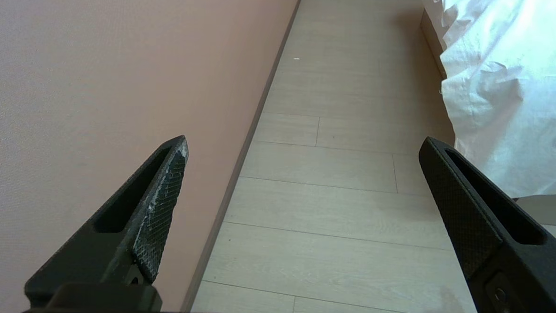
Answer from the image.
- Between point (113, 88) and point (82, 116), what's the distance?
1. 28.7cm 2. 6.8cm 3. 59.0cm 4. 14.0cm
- 2
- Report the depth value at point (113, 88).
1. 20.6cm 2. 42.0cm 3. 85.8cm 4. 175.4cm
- 2
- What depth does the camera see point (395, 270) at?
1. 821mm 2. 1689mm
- 1
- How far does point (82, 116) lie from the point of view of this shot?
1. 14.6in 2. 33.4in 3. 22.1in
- 1
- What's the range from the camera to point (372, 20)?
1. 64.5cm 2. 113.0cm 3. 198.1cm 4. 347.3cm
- 3
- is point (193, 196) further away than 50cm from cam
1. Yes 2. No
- 1
